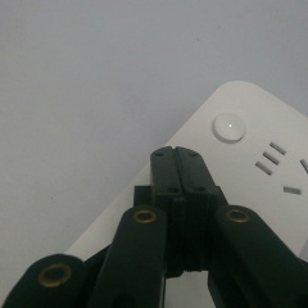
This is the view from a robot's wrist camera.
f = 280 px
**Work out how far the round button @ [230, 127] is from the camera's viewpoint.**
I'd estimate 0.125 m.

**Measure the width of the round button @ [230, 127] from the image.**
Close to 0.015 m.

